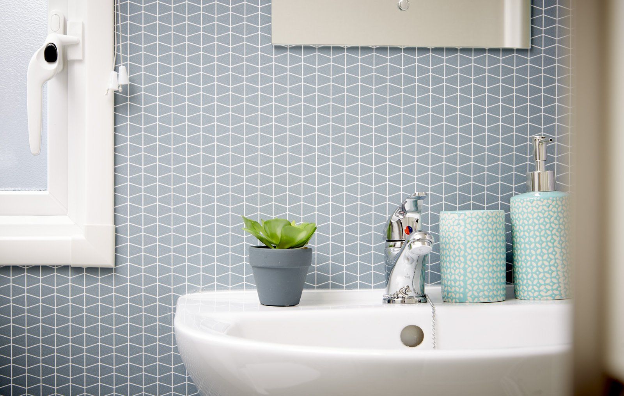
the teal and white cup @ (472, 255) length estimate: 4.1 in
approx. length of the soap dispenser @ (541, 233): 7.4 in
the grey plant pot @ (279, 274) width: 2.6 in
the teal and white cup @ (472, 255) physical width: 2.9 in
